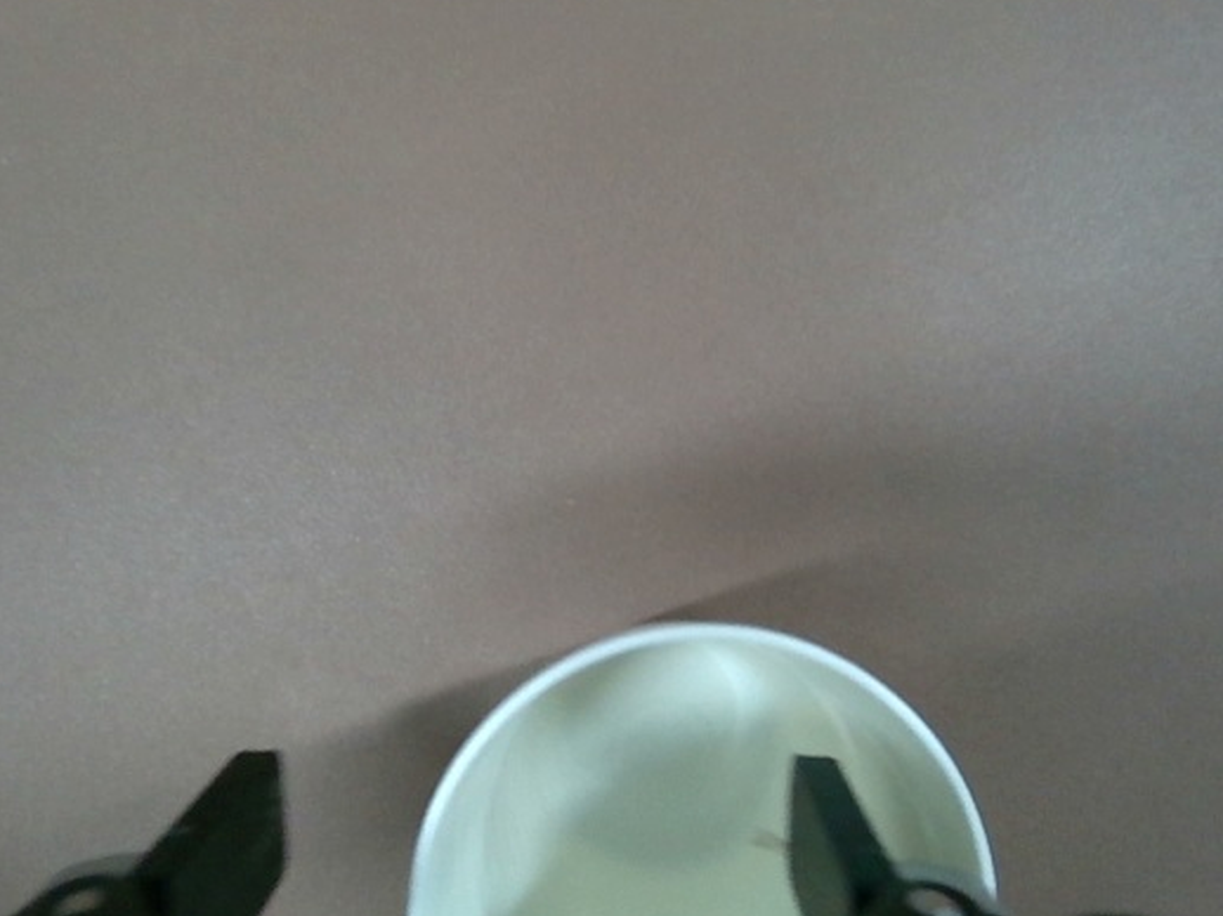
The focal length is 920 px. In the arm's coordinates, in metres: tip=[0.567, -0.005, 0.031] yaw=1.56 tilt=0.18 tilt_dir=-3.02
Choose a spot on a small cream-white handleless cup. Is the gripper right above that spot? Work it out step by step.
Small cream-white handleless cup: pixel (692, 836)
Where the gripper would land: (549, 765)
Offset right in the image ~ 0.031 m
Offset up in the image ~ -0.016 m
Image right, in the arm's axes = (cos(yaw), sin(yaw)) = (cos(1.56), sin(1.56)) = (0.011, 1.000)
Image up, in the arm's axes = (-sin(yaw), cos(yaw)) = (-1.000, 0.011)
Move = offset right * image right + offset up * image up = 0.031 * (0.011, 1.000) + (-0.016) * (-1.000, 0.011) = (0.016, 0.031) m
New position = tip + move = (0.567, -0.005) + (0.016, 0.031) = (0.583, 0.026) m
Length of the move = sqrt(0.016**2 + 0.031**2) = 0.035 m
Lined up (within 0.02 m)? 0.035 >= 0.02, so no
